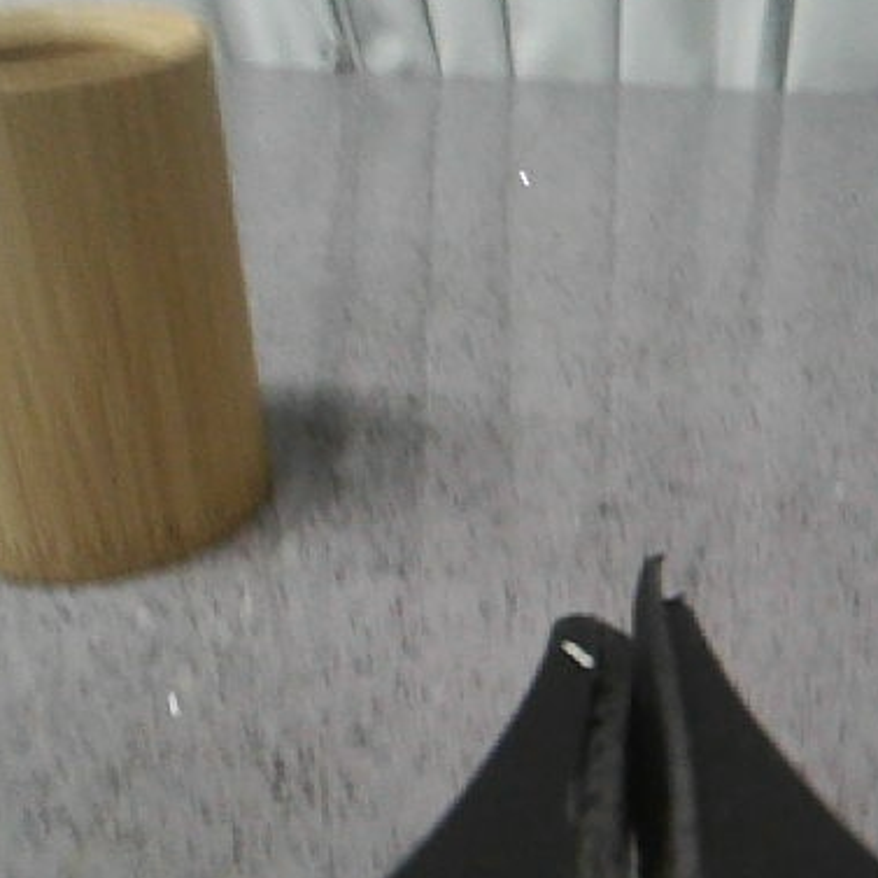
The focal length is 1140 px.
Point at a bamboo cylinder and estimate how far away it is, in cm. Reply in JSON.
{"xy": [68, 285], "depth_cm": 25.1}
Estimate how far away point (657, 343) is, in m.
0.413
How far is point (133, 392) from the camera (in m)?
0.268
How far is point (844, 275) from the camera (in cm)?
47.2
